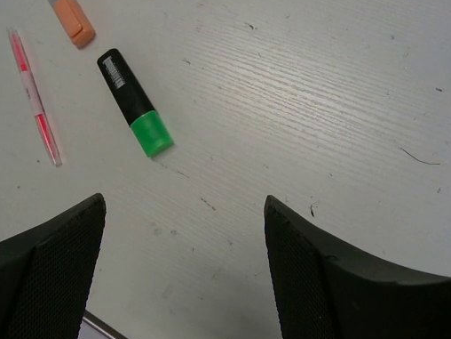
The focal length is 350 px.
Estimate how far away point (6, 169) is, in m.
0.35
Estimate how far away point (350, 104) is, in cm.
26.7
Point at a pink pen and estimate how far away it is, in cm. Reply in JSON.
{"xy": [27, 77], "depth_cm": 34.7}
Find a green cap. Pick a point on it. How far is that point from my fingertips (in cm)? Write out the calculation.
Where the fingertips would meet: at (183, 202), depth ≈ 14.9 cm
Green cap: at (151, 133), depth ≈ 29.6 cm
Ahead = object depth - fingertip depth = 29.6 - 14.9 = 14.7 cm
Right of the fingertips ≈ -3.4 cm
Down from the fingertips ≈ -4.2 cm
Distance = √(ahead² + right² + down²) = √(14.7² + (-3.4)² + (-4.2)²) = 15.7 cm
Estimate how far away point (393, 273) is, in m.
0.07
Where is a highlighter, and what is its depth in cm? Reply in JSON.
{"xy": [78, 28], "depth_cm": 31.9}
